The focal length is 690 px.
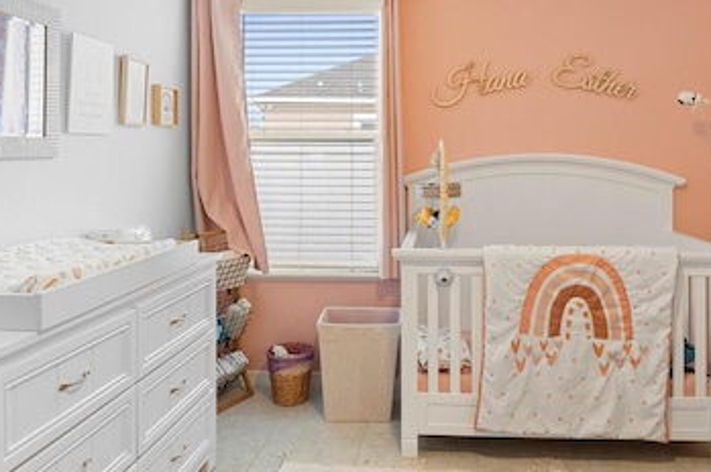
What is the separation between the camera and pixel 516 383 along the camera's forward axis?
8.52 ft

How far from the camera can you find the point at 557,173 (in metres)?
3.36

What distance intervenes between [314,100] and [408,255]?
126cm

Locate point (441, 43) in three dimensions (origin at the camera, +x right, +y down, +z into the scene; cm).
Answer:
(44, -98, 341)

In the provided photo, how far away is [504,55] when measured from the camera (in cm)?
337

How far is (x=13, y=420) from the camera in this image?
4.97ft

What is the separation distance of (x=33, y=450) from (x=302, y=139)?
7.32 ft

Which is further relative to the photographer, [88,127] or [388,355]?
[388,355]

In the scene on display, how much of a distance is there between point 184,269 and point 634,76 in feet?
7.69

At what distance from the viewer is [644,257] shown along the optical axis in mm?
2480

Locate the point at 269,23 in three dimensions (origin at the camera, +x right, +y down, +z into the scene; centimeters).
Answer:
(-43, -109, 352)

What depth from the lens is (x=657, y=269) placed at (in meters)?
2.47

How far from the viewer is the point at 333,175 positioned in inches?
140

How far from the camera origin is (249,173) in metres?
3.48

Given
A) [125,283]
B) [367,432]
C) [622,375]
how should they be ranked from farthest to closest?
[367,432] > [622,375] > [125,283]

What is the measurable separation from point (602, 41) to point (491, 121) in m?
0.67

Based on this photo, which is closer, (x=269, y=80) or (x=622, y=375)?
(x=622, y=375)

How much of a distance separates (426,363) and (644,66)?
1841mm

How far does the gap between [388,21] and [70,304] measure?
2.20 meters

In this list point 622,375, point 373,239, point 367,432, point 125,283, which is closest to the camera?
point 125,283

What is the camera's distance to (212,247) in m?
3.51

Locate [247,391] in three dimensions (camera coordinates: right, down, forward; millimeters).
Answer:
(-518, 756, 3504)

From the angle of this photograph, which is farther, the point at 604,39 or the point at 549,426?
the point at 604,39
